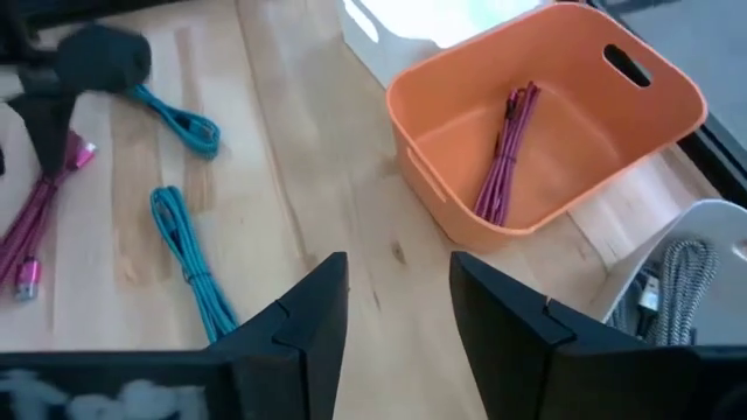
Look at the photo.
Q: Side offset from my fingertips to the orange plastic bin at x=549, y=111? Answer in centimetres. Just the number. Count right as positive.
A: 15.4
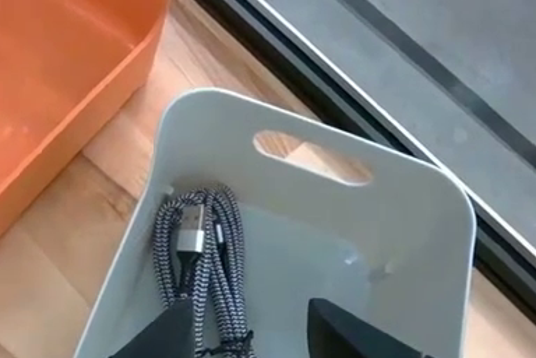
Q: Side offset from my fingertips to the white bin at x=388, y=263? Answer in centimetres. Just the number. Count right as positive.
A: 7.8
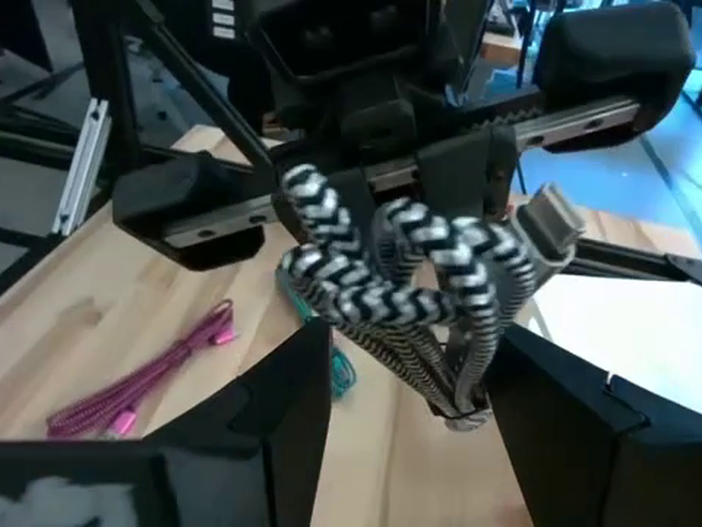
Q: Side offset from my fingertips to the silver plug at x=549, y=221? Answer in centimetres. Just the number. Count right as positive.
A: 1.8
